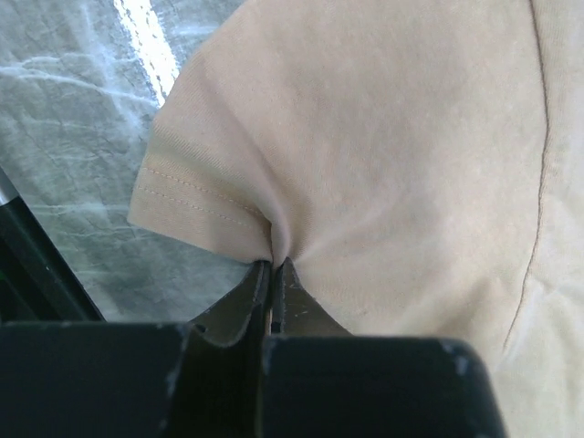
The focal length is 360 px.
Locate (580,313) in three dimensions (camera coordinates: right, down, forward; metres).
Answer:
(0.149, 0.047, 0.181)

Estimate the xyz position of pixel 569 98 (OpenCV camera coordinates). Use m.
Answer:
(0.107, -0.047, 0.136)

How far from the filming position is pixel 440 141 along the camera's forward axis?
0.14 meters

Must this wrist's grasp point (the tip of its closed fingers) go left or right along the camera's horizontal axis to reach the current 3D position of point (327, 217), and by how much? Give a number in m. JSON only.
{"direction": "right", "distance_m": 0.020}

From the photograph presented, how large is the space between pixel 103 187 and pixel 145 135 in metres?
0.03

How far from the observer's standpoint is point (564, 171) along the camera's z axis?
14.8cm

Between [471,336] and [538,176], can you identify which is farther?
[471,336]

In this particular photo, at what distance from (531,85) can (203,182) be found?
128mm

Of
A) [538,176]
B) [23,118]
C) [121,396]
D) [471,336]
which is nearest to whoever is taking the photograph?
[121,396]

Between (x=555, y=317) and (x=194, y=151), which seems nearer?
(x=194, y=151)

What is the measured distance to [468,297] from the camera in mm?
167

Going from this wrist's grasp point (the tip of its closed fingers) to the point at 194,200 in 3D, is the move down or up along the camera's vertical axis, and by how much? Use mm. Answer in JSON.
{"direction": "up", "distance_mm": 26}

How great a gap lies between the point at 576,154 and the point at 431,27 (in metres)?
0.08

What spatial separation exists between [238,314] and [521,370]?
0.610ft

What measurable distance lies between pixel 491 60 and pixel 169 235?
0.450 ft

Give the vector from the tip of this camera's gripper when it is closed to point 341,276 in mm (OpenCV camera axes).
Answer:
(28, 6, 6)

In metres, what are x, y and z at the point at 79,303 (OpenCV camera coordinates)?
(-0.089, 0.035, 0.150)

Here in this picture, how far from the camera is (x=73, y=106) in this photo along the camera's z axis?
0.12m

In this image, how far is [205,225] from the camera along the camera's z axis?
0.14 meters

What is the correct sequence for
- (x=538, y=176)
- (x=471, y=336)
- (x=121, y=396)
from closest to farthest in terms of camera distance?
(x=121, y=396) → (x=538, y=176) → (x=471, y=336)

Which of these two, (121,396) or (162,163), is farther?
(162,163)

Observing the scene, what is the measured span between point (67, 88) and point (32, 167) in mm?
32

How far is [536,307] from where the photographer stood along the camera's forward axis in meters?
0.18

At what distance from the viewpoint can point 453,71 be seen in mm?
128

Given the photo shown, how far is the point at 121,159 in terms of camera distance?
130 mm

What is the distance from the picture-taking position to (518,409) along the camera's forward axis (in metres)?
0.21

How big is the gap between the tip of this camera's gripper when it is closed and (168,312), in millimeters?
54
